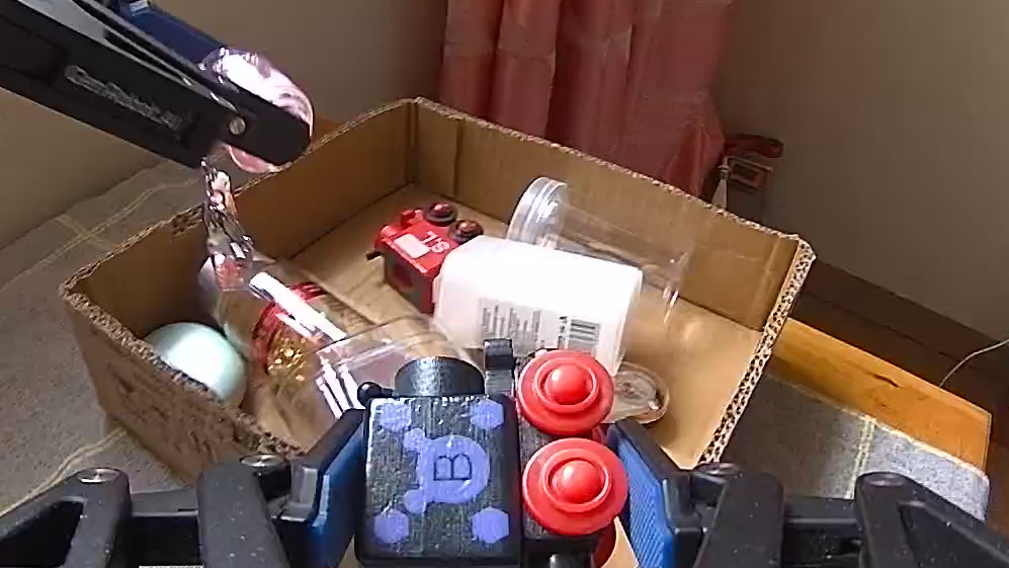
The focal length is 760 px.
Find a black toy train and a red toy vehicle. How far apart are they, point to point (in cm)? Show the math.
Black toy train: at (442, 493), depth ≈ 11.6 cm
Red toy vehicle: at (416, 247), depth ≈ 38.1 cm
Offset in the image plane ≈ 5.1 cm
Depth offset = 38.1 − 11.6 = 26.5 cm
Distance = √(offset in the image plane² + depth offset²) = √(5.1² + 26.5²) = 27.0 cm
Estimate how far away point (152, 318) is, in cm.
32.8
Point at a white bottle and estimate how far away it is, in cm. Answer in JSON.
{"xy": [538, 302], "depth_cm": 32.2}
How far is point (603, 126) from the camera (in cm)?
84.4
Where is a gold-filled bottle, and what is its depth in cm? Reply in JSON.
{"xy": [290, 331], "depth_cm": 30.8}
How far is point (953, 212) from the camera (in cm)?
115.4
